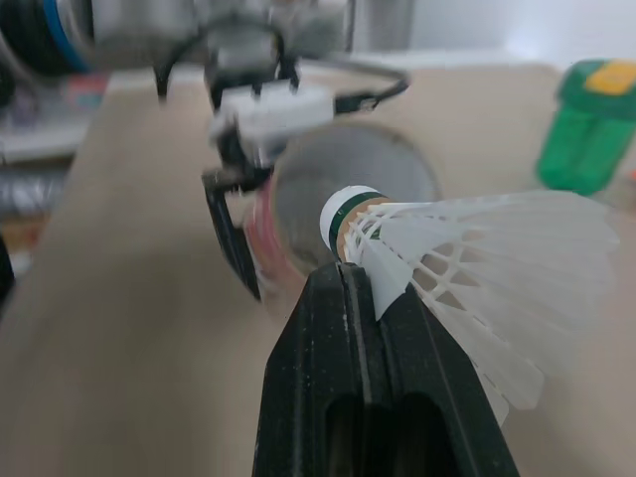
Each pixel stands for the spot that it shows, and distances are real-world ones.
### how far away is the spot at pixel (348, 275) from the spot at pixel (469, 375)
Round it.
0.03 m

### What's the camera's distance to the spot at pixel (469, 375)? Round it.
0.06 m

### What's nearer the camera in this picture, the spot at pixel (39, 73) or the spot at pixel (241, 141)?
The spot at pixel (241, 141)

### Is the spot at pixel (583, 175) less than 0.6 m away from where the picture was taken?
Yes

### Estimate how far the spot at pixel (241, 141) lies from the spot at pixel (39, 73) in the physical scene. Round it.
0.20 m

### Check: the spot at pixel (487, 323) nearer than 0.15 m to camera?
Yes

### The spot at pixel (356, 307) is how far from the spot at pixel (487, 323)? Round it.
0.06 m

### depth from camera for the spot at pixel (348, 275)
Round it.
0.08 m

